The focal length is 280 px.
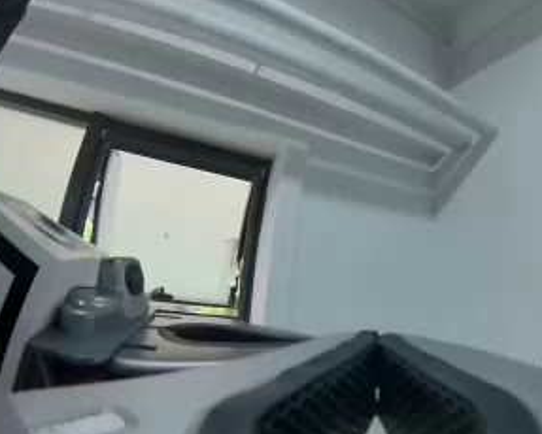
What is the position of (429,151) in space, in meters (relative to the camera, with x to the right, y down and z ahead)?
(0.962, -0.408, 1.541)

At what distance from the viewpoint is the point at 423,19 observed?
62.18 inches

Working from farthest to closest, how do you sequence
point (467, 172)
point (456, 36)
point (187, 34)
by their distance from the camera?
point (456, 36)
point (467, 172)
point (187, 34)

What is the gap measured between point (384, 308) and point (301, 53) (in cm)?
131.2

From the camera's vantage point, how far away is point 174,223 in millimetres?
1696

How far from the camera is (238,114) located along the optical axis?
1.37 m

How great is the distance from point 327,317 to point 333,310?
4.6 centimetres

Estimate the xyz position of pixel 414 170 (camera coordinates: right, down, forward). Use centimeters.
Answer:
(86.6, -28.5, 157.6)

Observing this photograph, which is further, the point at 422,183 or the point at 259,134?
the point at 422,183

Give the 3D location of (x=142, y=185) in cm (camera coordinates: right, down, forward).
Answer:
(-72.9, -16.5, 165.6)

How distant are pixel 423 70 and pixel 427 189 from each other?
830mm

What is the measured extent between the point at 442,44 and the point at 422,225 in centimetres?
143.8

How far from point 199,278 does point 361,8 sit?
77.29 inches

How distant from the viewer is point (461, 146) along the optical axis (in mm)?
1370

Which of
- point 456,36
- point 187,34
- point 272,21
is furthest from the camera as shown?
point 456,36

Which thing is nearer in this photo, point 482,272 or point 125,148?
point 482,272

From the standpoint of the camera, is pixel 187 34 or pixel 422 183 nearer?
pixel 187 34

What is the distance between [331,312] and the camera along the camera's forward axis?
53.00 inches

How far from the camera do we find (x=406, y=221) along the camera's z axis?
4.956 ft

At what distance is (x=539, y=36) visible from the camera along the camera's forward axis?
0.88 meters

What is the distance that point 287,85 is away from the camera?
127.2 cm

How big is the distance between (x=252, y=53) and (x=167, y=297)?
1.33m

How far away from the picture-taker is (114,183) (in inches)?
62.98
